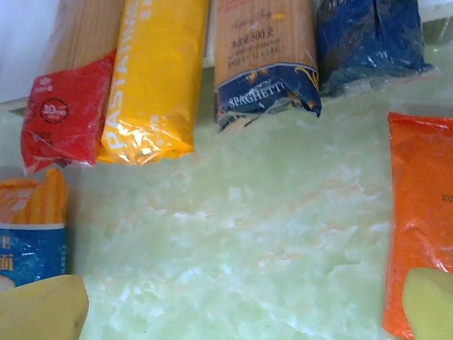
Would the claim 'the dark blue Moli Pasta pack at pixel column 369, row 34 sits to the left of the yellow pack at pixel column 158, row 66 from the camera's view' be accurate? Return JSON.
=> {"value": "no"}
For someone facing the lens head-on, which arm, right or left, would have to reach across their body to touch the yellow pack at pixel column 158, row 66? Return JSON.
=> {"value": "left"}
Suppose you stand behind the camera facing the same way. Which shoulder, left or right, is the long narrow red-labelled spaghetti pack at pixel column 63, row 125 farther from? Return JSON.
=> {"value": "right"}
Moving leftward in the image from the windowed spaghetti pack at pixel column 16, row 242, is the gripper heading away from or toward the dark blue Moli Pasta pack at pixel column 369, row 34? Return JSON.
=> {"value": "away from"}
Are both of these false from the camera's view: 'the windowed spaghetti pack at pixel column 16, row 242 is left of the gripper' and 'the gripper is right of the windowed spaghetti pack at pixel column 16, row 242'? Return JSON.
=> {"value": "no"}
